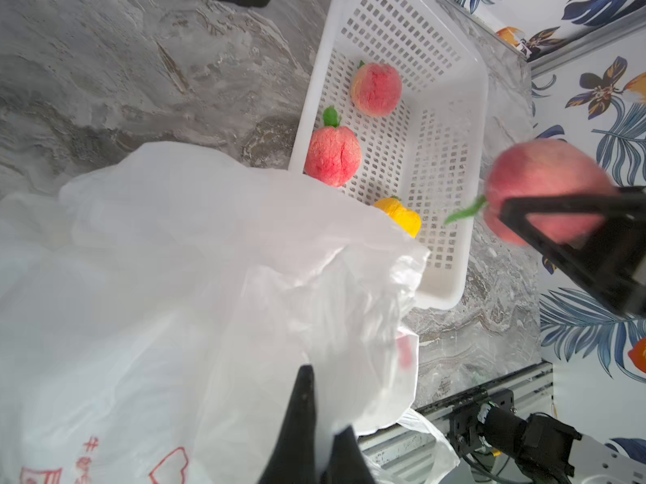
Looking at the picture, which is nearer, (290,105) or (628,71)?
(290,105)

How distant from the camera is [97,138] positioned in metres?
0.244

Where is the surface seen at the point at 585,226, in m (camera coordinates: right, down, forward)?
(0.169, -0.010, 0.177)

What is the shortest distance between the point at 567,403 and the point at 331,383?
91.5 centimetres

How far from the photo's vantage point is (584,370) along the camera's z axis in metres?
0.668

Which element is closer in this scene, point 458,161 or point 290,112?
point 290,112

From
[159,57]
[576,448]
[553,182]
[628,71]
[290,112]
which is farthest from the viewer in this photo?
[628,71]

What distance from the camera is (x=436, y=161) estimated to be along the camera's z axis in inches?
17.25

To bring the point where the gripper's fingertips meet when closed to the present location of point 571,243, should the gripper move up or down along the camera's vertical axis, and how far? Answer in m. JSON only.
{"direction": "up", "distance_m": 0.045}

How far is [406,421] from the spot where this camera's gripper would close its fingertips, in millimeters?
418

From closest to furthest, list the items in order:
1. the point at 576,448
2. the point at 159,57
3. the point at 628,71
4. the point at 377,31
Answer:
the point at 159,57
the point at 377,31
the point at 576,448
the point at 628,71

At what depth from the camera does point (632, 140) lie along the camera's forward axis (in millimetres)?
599

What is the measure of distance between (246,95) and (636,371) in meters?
0.906

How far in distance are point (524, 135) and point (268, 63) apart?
26.67 inches

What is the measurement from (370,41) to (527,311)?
25.81 inches

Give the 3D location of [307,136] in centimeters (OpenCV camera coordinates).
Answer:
(-1.5, -9.5, 25.6)

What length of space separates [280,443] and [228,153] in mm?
292

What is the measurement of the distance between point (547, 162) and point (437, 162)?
0.251 meters

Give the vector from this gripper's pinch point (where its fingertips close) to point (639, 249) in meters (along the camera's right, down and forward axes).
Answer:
(0.186, -0.042, 0.064)

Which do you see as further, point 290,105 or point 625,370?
point 625,370

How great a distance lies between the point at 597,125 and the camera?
64.9 centimetres

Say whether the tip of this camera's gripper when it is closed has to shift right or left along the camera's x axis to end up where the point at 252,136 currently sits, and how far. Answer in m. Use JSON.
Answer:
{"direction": "left", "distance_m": 0.083}

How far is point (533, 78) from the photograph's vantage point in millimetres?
759

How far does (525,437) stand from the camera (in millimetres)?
457

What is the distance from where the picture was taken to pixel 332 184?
0.323 meters

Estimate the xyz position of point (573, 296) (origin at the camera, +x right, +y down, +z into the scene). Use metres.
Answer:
(0.619, 0.125, 0.687)

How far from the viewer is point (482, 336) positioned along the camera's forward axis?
558mm
